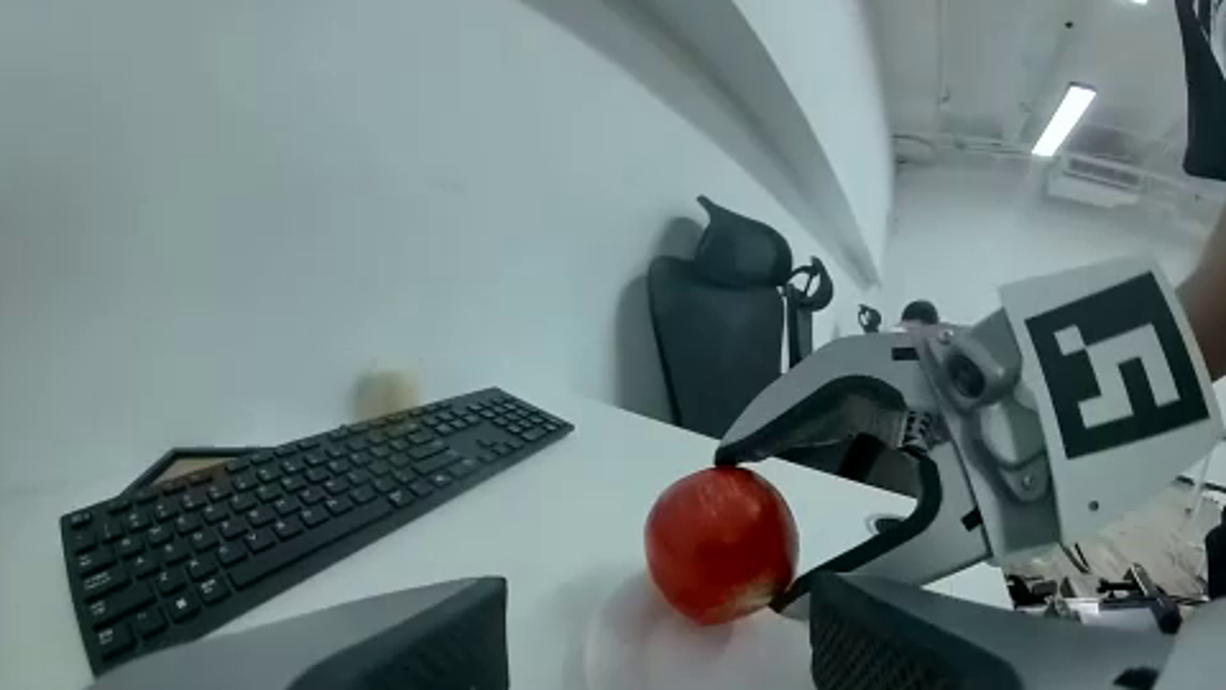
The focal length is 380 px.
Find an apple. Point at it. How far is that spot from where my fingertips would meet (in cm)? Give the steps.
Where the fingertips would meet: pixel (691, 573), depth: about 11.0 cm
Apple: pixel (716, 545), depth: about 15.8 cm
Ahead = object depth - fingertip depth = 15.8 - 11.0 = 4.8 cm
Right of the fingertips: about 1.4 cm
Down from the fingertips: about 1.1 cm
Distance = sqrt(ahead^2 + right^2 + down^2) = sqrt(4.8^2 + 1.4^2 + 1.1^2) = 5.1 cm
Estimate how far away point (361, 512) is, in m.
0.211
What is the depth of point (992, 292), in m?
3.331
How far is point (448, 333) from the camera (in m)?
0.449
